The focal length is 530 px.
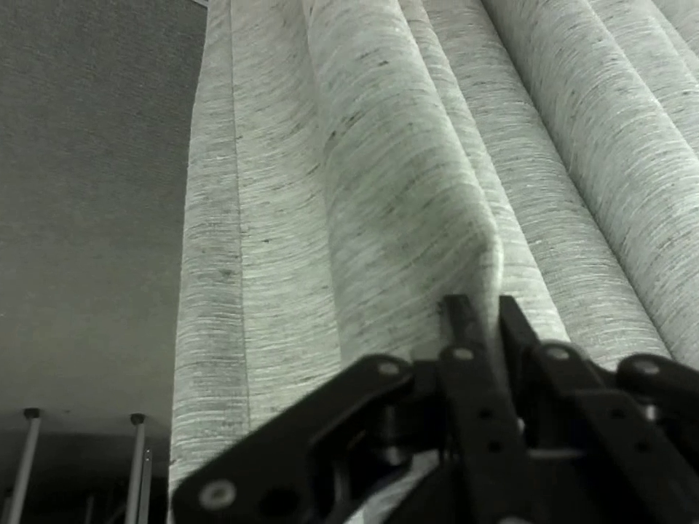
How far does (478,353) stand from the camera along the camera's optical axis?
127mm

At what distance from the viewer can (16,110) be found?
54.09 inches

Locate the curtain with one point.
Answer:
(392, 167)

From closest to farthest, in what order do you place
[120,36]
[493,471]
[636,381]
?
[493,471] → [636,381] → [120,36]

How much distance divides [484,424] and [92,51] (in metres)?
1.430

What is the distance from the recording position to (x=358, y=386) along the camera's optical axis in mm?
114

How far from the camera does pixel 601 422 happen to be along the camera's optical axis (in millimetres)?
92

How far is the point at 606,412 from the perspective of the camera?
0.095 m

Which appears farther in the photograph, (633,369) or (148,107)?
(148,107)

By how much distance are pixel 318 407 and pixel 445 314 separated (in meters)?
0.061

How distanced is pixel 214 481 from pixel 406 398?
0.046m

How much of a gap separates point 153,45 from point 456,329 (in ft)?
4.412

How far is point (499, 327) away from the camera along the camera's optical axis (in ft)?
0.511

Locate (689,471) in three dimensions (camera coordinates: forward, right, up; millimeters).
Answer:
(78, 52, -32)

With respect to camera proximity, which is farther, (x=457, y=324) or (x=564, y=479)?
(x=457, y=324)

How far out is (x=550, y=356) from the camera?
12.4 cm

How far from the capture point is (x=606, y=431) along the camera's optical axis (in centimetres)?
9.0

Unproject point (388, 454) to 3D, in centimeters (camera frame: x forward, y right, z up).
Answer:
(12.2, 0.9, -4.4)
